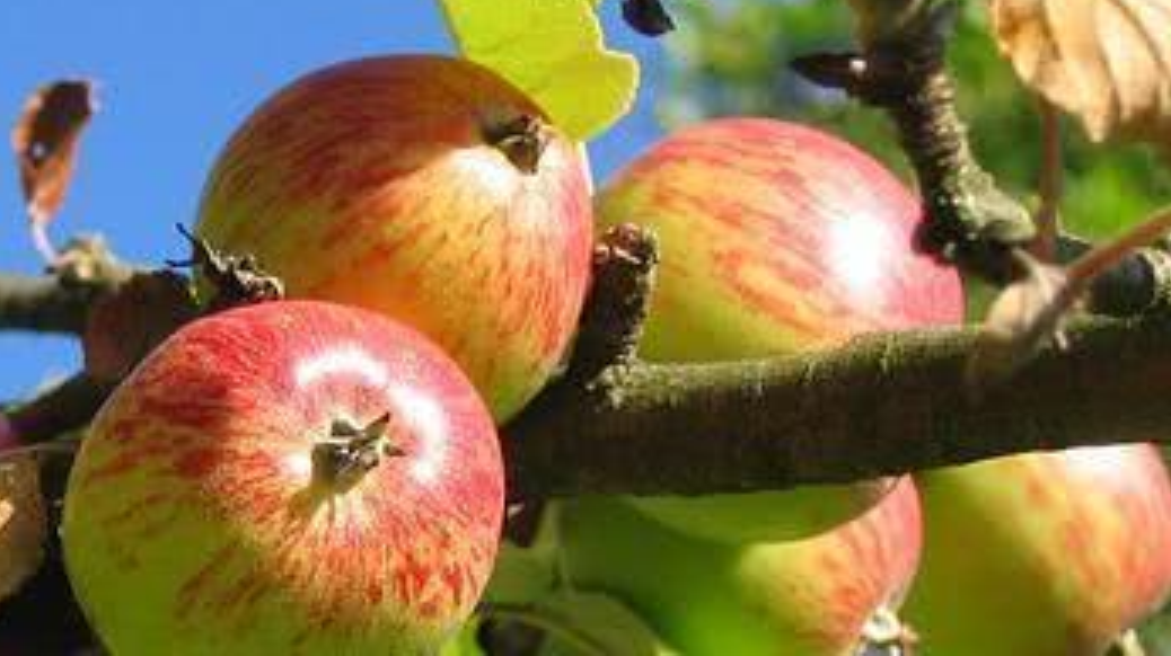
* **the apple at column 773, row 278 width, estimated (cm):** 7
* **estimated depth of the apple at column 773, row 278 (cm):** 70
